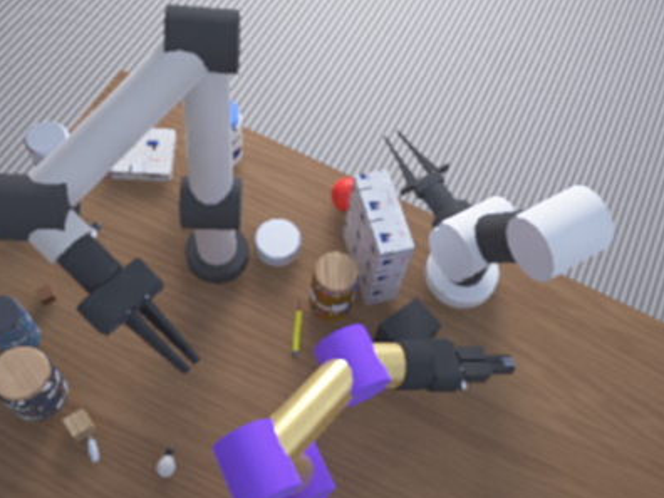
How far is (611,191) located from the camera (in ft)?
7.596

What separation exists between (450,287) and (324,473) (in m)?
0.446

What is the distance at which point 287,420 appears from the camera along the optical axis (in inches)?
38.71

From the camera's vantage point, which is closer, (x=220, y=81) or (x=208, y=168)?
(x=220, y=81)

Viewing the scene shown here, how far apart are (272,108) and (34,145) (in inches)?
41.62

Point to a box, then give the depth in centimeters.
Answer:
(378, 237), 124.0 centimeters

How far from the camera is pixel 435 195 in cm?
137.4

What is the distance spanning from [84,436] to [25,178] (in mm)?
477

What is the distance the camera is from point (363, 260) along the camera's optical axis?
135.8 centimetres

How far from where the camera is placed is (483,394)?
4.422 ft

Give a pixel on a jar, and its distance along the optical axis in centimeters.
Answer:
(29, 383), 117.7 centimeters

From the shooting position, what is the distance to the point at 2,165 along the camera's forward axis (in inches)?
85.96

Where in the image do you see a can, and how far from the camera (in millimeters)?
(7, 324), 1215 millimeters

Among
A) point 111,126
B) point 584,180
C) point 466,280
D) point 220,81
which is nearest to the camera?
point 111,126

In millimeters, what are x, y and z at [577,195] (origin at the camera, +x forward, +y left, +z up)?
(1073, -353, 77)

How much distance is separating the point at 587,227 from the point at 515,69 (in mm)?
1587

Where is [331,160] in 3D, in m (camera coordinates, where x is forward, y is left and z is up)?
(2.282, 0.000, 0.264)

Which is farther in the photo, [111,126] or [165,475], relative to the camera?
[165,475]

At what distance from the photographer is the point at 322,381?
40.85 inches

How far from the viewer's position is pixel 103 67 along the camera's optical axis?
236.6 centimetres
